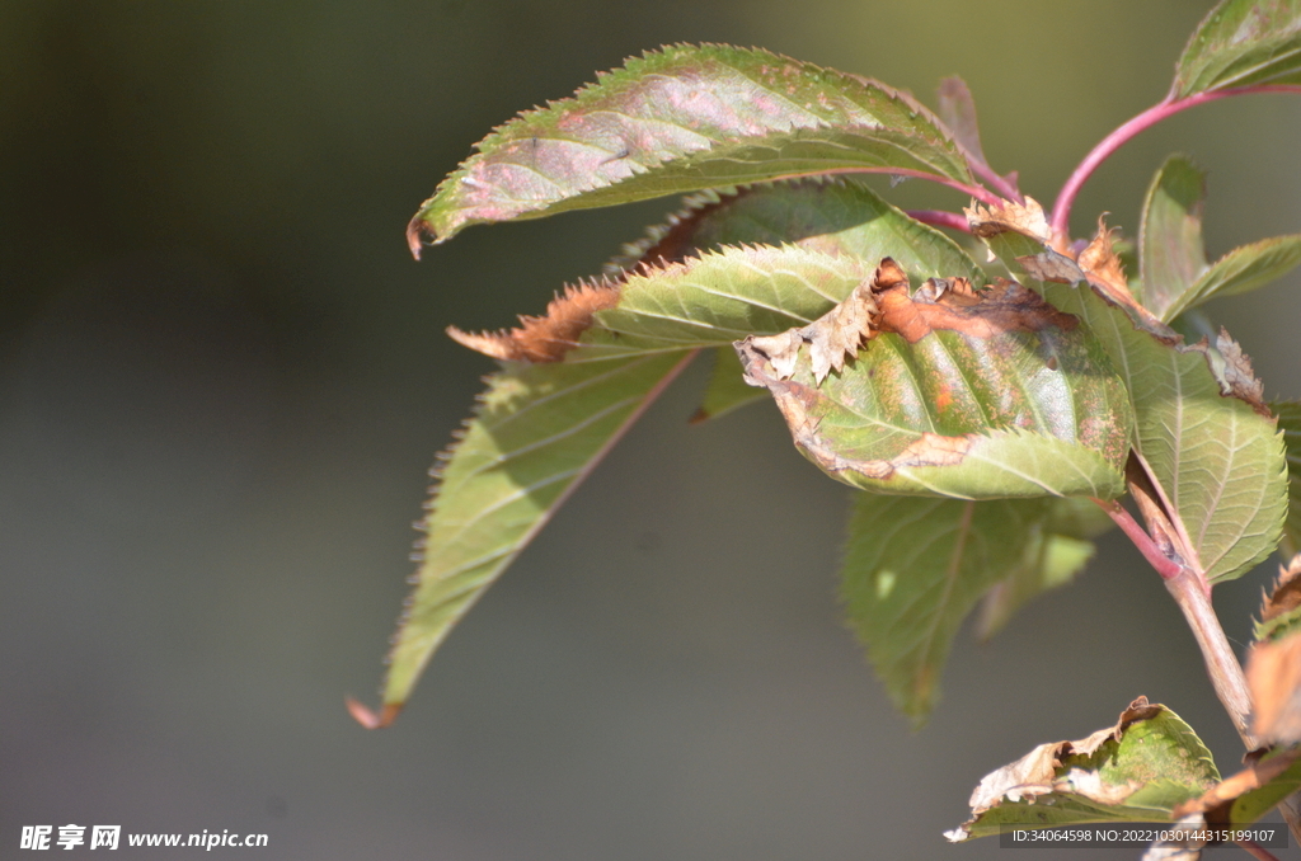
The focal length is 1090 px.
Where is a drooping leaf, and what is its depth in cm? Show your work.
Position in the image: (686, 136)
Edge pixels: (421, 210), (924, 108)
Size in the image = sqrt((924 - 421)^2 + (210 - 108)^2) = 513 px
Actual size: about 6.4 cm
Distance = focal length * actual size / size in the image = 1090 * 6.4 / 513 = 13.6 cm
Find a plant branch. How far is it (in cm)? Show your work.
Position in the image: (1213, 650)
Edge pixels: (1182, 572), (1255, 747)
Size in the image = sqrt((1255 - 1182)^2 + (747 - 572)^2) = 190 px
Actual size: about 2.2 cm
Distance = focal length * actual size / size in the image = 1090 * 2.2 / 190 = 12.6 cm
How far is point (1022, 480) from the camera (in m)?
0.12
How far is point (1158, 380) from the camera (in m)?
0.14
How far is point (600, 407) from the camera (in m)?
0.18
